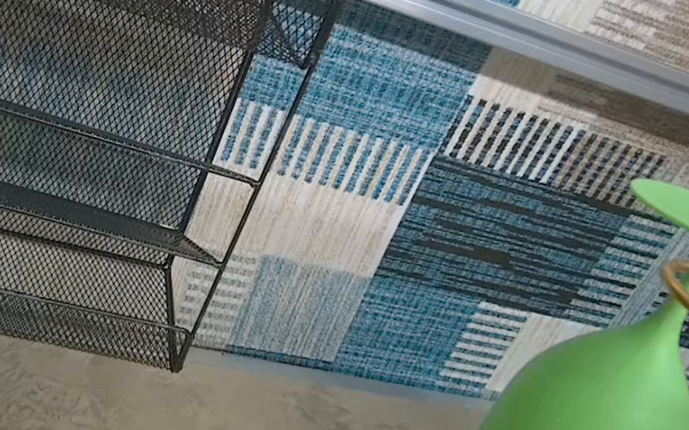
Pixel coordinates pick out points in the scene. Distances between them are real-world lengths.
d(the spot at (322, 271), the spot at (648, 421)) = 0.364 meters.
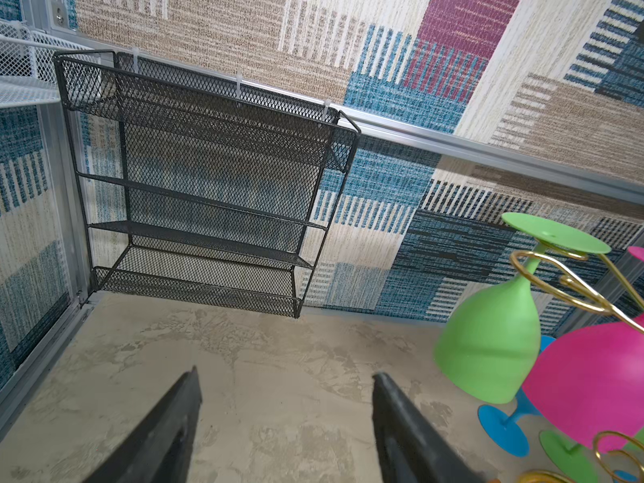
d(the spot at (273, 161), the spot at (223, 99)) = 0.131 meters.
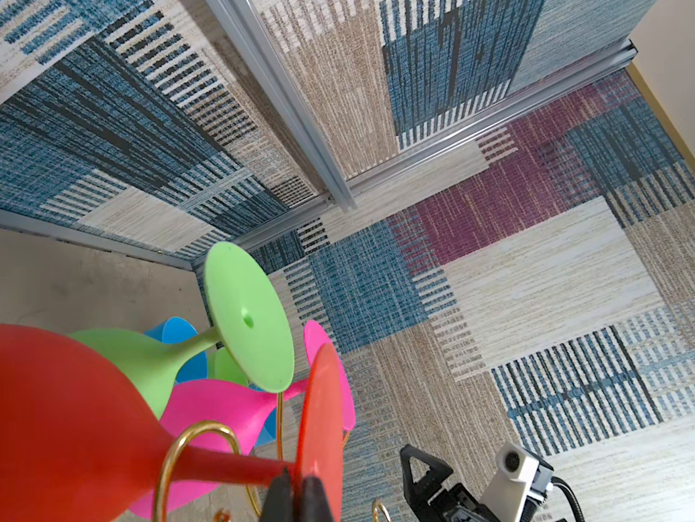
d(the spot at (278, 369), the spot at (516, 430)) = 0.703 meters.
